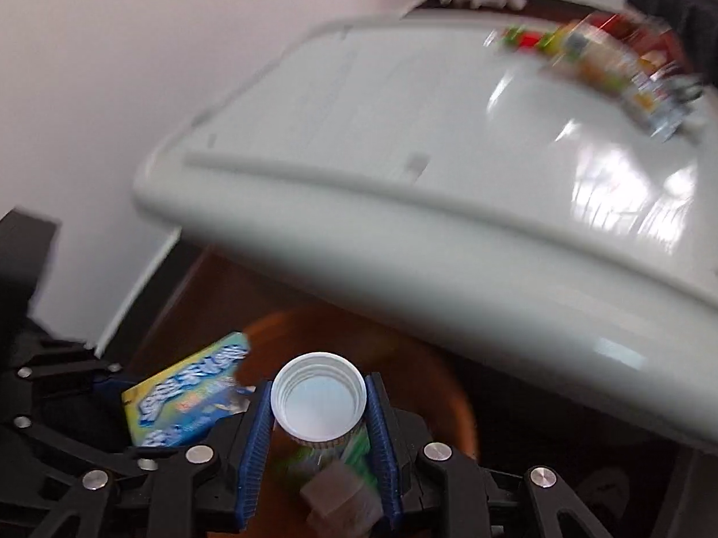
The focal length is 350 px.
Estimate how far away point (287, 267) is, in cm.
20.6
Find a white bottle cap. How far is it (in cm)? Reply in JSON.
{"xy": [317, 391], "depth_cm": 11.6}
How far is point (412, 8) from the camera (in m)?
1.16
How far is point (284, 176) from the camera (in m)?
0.25
